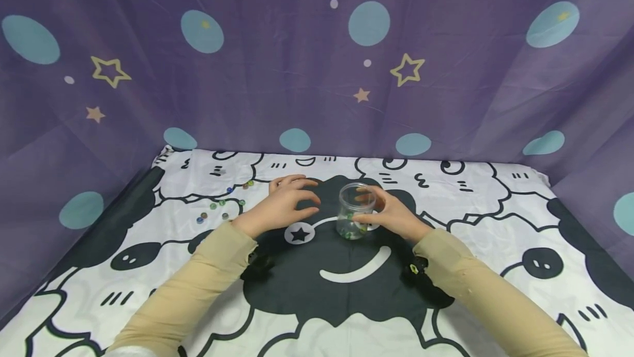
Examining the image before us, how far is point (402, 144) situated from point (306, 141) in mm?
250

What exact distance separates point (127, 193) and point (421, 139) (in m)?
0.722

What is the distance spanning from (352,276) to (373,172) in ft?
1.020

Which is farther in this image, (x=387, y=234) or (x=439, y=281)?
(x=387, y=234)

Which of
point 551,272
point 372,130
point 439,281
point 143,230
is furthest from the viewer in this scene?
point 372,130

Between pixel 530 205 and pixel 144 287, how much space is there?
0.785 meters

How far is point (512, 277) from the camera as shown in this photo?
1.374 feet

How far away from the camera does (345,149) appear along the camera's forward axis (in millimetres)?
674

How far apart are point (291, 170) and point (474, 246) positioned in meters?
0.443

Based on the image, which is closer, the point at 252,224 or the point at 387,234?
the point at 252,224

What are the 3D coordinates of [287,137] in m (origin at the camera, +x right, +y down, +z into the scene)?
(-0.079, -0.121, 0.658)

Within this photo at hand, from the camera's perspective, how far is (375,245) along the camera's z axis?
0.466 metres

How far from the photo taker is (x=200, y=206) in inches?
21.60

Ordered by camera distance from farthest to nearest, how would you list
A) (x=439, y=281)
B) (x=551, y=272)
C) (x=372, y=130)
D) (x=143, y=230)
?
(x=372, y=130) → (x=143, y=230) → (x=551, y=272) → (x=439, y=281)

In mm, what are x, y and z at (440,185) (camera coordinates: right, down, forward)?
(304, 20, 598)

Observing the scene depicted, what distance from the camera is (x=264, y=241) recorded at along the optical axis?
0.473 m

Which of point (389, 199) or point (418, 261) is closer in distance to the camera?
point (418, 261)

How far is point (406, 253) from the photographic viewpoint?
0.449 meters

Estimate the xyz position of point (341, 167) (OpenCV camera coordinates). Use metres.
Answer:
(0.067, -0.033, 0.650)

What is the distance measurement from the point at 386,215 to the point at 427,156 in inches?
13.69

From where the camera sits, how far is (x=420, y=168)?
64.5cm

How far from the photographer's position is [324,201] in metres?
0.559

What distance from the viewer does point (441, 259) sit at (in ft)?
1.131
